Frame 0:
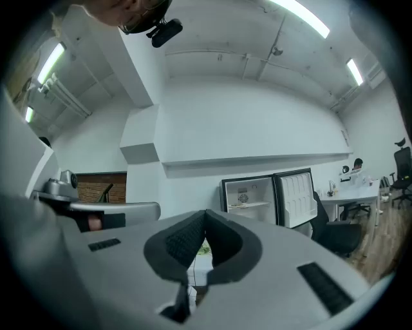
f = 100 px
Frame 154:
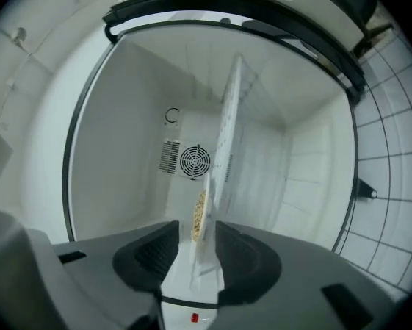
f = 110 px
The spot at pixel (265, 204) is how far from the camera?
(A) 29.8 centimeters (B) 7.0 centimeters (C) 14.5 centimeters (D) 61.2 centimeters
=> A
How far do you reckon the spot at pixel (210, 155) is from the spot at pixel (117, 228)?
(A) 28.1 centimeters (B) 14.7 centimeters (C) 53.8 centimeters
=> A
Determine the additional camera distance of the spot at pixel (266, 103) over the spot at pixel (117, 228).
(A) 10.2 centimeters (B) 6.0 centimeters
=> B
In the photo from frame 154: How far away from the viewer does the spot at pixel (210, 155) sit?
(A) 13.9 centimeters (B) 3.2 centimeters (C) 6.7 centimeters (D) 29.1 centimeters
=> D
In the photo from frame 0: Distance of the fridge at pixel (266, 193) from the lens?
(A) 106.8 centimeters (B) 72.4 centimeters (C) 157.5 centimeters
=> B
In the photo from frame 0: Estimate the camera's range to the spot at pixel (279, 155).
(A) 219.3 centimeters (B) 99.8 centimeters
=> B
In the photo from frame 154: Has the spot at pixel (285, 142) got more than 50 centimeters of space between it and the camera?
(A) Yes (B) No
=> B
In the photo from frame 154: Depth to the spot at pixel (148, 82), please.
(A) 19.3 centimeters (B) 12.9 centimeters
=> A
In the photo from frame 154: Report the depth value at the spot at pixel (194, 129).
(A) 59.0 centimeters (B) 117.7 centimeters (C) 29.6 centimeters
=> C
